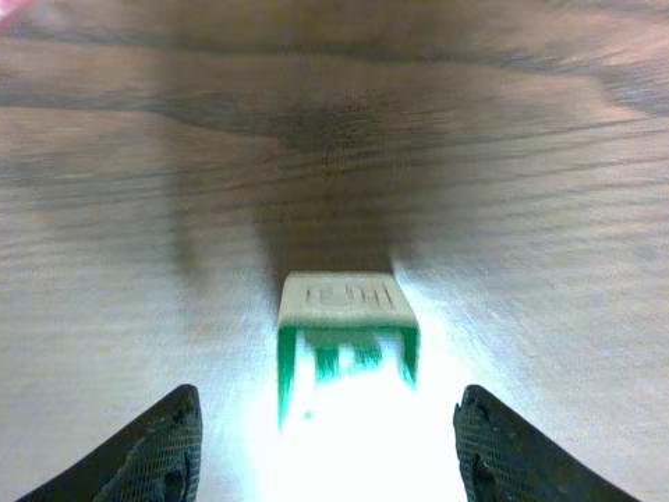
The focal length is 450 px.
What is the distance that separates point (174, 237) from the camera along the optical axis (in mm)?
118

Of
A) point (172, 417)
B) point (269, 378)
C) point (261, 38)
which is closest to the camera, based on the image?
point (172, 417)

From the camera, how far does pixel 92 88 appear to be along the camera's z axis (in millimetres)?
107

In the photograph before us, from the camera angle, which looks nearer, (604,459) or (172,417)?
(172,417)

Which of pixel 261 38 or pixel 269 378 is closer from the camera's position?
pixel 261 38

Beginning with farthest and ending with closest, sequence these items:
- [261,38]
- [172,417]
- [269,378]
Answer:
[269,378]
[261,38]
[172,417]

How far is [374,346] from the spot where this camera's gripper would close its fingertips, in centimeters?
1.8

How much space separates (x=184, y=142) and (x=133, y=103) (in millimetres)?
15

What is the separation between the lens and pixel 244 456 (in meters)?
0.136

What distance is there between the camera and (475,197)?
11.9 cm

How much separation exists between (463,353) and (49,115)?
126mm

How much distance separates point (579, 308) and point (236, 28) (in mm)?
117

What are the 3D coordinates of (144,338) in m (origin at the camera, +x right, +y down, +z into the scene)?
(-0.053, 0.024, 0.125)

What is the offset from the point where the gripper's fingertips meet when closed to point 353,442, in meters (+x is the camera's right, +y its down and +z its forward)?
(0.009, 0.024, 0.041)

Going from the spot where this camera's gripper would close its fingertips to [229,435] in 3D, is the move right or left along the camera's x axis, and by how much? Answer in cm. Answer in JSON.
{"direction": "left", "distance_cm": 2.8}

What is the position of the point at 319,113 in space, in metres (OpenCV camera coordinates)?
(-0.004, -0.034, 0.112)

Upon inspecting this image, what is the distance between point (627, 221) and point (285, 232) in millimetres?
92

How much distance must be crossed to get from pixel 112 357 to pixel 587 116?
14.2 cm

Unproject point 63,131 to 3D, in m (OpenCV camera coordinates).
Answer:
(-0.067, -0.029, 0.110)

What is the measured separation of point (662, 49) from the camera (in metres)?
0.112

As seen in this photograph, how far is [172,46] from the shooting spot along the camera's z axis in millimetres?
106

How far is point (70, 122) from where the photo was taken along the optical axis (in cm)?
10.9

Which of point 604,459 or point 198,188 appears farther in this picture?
point 604,459

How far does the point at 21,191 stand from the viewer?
0.113 m

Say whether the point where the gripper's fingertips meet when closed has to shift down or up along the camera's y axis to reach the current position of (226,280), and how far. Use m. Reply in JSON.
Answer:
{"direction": "up", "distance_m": 0.026}

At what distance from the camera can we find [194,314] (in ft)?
0.405

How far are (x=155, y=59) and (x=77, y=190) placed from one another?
0.126 feet
